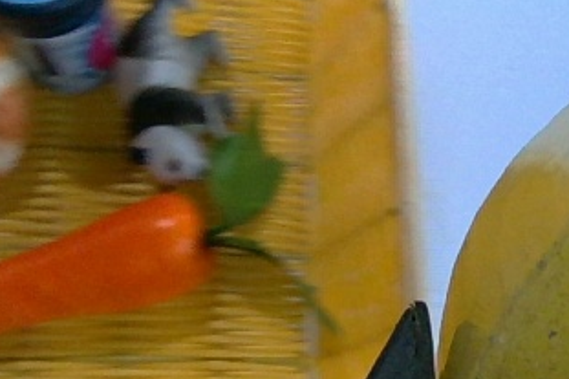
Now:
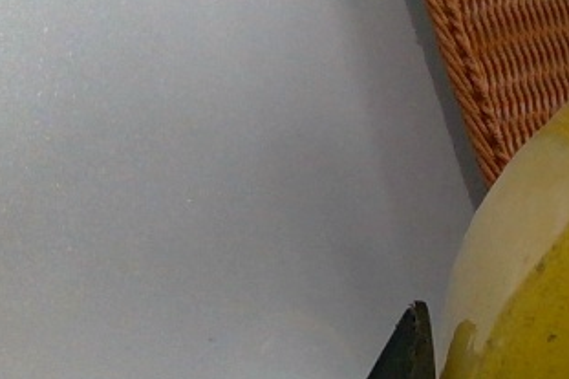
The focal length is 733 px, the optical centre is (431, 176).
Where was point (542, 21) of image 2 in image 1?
out of view
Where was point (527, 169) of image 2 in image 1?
moved
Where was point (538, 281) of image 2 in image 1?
moved
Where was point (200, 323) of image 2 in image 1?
out of view
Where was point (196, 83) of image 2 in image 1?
out of view
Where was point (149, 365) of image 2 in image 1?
out of view
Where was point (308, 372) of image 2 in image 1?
out of view
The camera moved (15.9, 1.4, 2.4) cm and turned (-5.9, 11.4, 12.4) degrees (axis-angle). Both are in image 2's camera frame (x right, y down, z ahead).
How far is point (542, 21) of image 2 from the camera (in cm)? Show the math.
Same point in image 1: out of view, so can't triangulate
Estimated depth ≈ 42.1 cm
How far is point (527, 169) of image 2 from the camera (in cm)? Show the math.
Same point in image 1: it moved, so can't triangulate
Estimated depth ≈ 9.9 cm
